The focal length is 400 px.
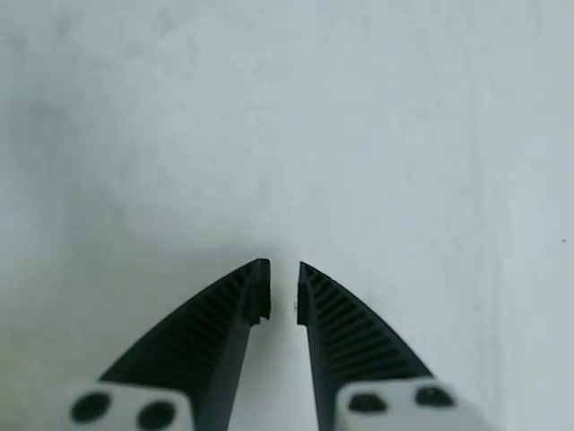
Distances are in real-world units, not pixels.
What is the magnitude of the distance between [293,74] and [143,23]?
5.6cm

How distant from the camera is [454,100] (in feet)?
0.477

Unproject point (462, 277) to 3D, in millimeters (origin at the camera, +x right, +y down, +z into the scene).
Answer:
(60, 22, 145)

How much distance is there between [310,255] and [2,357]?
111 millimetres

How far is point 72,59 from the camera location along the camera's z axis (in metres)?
0.144

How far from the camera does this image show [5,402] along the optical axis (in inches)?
5.35

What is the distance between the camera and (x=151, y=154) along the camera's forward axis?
0.143 meters

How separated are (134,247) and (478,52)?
0.141m

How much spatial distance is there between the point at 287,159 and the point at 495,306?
9.1 centimetres

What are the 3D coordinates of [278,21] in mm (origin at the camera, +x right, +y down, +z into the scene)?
(-6, -69, 145)

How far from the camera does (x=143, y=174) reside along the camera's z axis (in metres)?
0.143

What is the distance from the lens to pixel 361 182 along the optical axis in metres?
0.144

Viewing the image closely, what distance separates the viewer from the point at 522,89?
0.477ft

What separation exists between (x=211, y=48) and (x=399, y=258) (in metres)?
0.101

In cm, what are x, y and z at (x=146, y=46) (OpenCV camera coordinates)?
(-5.3, -6.1, 14.6)

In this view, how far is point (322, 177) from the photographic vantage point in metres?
0.144

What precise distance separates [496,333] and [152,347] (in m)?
0.118

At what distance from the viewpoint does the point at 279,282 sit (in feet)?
0.471
